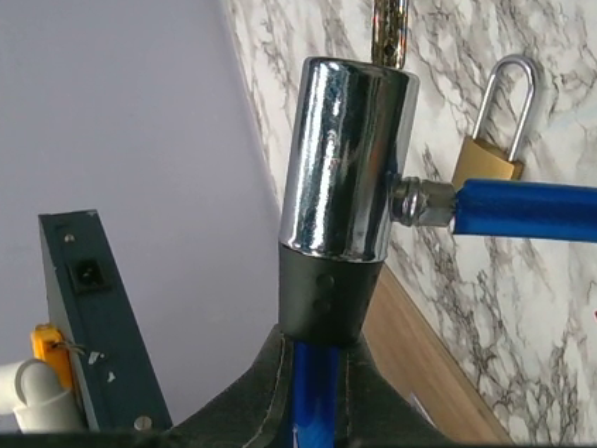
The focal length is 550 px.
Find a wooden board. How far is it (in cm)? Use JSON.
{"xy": [409, 354], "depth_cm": 55.8}
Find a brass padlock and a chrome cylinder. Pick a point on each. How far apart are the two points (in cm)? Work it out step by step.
Brass padlock: pixel (481, 160), depth ≈ 42.6 cm
Chrome cylinder: pixel (357, 106), depth ≈ 10.3 cm
Gap in the image plane ≈ 11.6 cm
Depth gap = 42.6 - 10.3 = 32.3 cm
Total distance = √(gap in the image plane² + depth gap²) = √(11.6² + 32.3²) = 34.3 cm
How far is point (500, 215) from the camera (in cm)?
11.3
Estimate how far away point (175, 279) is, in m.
0.718
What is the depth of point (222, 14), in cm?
82.0
